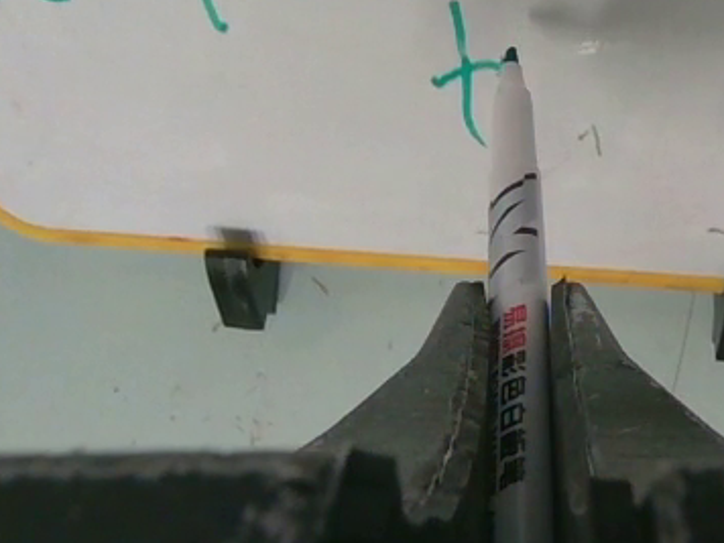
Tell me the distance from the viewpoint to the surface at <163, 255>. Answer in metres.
Approximately 0.310 m.
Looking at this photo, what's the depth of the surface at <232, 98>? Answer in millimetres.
I'd say 233 mm.
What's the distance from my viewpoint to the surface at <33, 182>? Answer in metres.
Around 0.279 m.
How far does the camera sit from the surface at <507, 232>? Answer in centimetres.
Somewhere near 14.1 cm.
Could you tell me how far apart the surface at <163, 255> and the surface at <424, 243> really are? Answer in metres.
Best guess: 0.099 m.
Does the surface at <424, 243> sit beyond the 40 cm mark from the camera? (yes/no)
No.
